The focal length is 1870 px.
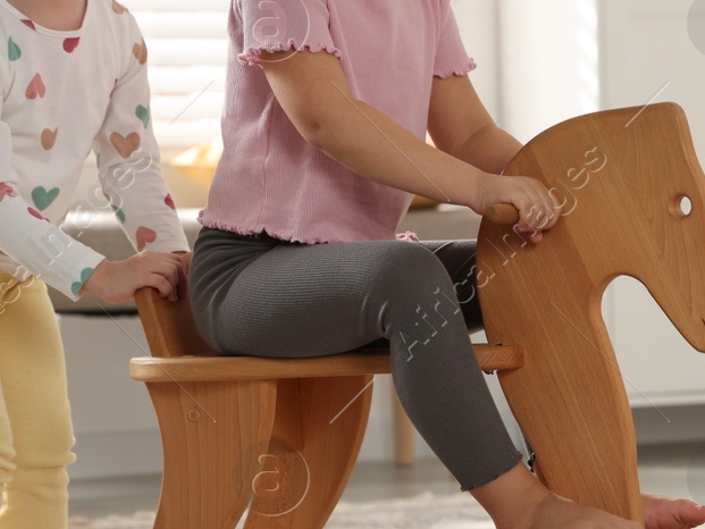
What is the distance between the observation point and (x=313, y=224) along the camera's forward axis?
5.27 feet

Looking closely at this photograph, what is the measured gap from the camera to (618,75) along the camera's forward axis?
138 inches

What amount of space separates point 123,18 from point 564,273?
0.59m

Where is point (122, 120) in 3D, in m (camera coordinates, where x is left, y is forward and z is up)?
(0.23, 1.87, 0.14)

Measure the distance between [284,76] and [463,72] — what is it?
254 mm

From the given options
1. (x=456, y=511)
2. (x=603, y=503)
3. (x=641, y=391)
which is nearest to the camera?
(x=603, y=503)

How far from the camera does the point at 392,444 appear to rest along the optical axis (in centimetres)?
384

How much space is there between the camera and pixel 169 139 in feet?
12.2

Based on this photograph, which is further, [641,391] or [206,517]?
[641,391]

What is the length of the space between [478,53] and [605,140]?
2.40 m

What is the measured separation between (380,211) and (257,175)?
115 millimetres

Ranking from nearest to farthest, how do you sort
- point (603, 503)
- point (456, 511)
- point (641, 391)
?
point (603, 503), point (456, 511), point (641, 391)

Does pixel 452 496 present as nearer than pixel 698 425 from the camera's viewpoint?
Yes

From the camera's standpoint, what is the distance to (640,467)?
3557 millimetres

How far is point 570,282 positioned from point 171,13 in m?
2.32

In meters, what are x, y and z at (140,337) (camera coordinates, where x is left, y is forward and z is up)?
(0.40, 3.58, -0.14)

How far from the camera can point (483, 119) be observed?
1757 millimetres

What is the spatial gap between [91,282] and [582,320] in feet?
1.39

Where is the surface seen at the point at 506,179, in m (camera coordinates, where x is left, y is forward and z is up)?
(-0.13, 1.51, 0.07)

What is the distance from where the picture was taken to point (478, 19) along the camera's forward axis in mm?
3863

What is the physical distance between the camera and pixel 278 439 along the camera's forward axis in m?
1.66

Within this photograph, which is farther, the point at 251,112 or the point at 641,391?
the point at 641,391

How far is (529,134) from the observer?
377 cm
